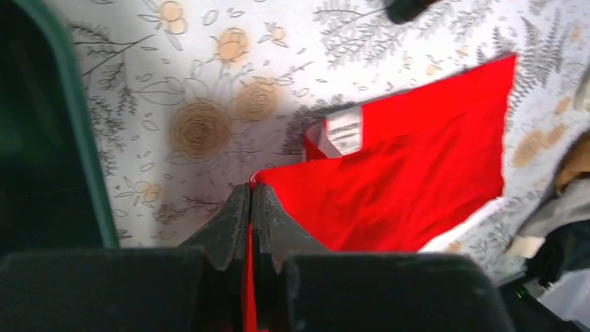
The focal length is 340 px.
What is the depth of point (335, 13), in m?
0.212
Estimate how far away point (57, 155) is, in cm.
18.3
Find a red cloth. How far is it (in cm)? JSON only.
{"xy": [374, 199], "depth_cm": 29.2}
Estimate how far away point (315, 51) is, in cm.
21.8
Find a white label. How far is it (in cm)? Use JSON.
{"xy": [345, 120], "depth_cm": 24.1}
